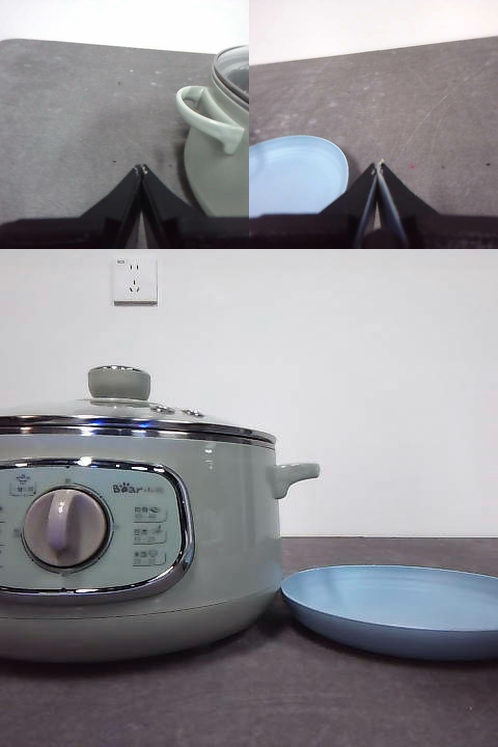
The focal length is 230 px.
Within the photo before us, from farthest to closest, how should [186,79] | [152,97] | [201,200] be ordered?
[186,79], [152,97], [201,200]

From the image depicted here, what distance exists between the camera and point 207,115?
0.660 ft

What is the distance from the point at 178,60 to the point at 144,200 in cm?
61.7

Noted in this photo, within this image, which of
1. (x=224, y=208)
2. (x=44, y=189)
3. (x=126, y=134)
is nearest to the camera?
(x=224, y=208)

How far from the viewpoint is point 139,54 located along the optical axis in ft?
2.26

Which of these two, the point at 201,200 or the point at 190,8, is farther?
the point at 190,8

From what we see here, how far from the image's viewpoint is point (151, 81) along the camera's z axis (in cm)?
53.0

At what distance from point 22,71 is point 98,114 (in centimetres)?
23.6

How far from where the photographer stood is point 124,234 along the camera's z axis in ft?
0.27

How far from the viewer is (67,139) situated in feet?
1.11

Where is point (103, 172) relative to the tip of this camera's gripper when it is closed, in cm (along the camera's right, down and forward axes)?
(-3.4, 3.1, 15.6)

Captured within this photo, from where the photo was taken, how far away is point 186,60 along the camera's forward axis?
0.67m

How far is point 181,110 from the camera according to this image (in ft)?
0.61

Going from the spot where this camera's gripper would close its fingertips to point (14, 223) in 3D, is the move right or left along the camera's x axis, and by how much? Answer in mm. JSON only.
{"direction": "left", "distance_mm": 35}

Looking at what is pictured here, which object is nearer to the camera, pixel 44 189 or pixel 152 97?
pixel 44 189

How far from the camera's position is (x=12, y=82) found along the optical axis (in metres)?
0.48

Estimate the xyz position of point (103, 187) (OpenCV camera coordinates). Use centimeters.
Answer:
(-2.4, 7.1, 27.0)

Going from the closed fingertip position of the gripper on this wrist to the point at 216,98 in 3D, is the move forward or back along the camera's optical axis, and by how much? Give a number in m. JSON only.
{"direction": "forward", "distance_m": 0.064}

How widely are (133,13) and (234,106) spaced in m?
0.62

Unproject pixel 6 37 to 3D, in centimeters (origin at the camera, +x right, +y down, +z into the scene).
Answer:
(-35.3, -26.2, 73.8)

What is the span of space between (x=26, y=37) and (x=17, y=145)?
1.744 ft

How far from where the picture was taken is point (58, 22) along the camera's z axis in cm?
71.5

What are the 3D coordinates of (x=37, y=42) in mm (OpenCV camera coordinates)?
(-253, -241, 713)

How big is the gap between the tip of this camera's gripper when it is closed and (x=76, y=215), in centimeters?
13.6

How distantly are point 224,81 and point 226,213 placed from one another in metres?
0.11

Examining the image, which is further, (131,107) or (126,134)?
(131,107)

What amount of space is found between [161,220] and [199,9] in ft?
2.48
